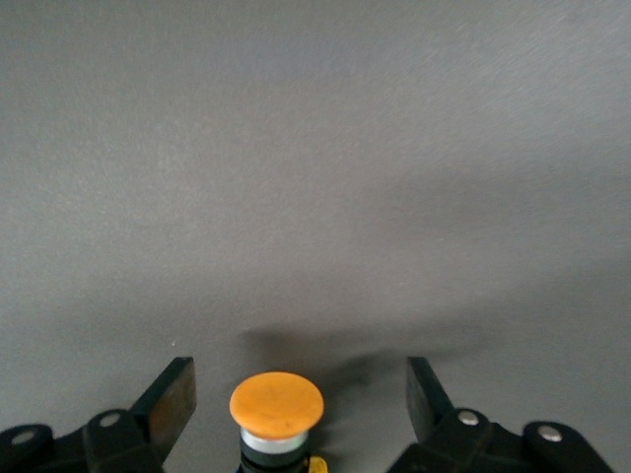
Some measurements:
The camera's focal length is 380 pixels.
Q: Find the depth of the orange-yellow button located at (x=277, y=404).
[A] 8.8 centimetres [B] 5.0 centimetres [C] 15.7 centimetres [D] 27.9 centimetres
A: C
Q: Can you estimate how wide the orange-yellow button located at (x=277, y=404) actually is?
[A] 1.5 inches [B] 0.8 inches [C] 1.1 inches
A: A
